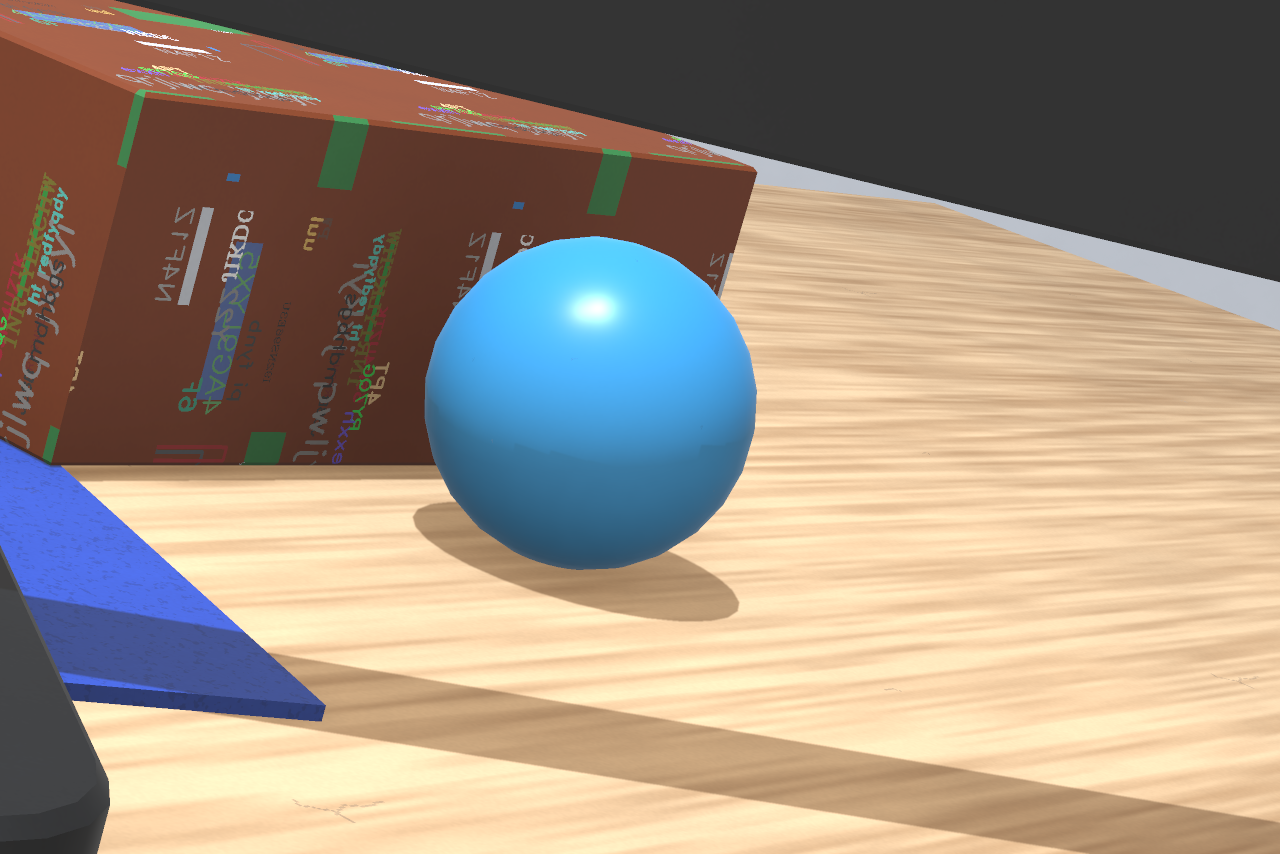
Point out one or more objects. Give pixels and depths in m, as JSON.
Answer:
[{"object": "ball", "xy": [590, 403], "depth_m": 0.538}]

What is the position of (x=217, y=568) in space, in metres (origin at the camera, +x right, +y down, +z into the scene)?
(-0.065, 0.022, 0.509)

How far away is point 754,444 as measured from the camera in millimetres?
721

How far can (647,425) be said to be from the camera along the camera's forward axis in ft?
1.772

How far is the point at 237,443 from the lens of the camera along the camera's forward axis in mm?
561

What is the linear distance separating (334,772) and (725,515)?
0.727 feet

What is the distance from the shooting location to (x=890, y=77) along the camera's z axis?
17.45 inches

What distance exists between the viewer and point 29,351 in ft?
1.747

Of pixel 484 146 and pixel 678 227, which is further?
pixel 678 227

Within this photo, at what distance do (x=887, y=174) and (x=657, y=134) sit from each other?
0.214 m

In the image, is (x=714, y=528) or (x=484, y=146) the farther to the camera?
(x=714, y=528)

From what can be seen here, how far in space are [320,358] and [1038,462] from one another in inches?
10.74

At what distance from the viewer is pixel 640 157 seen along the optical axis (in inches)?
24.41

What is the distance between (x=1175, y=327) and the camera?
3.662 feet

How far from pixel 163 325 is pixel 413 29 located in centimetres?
13.2

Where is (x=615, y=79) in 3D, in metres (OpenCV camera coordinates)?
(-0.003, -0.045, 0.431)

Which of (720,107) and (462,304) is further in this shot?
(462,304)

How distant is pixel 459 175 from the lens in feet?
1.909
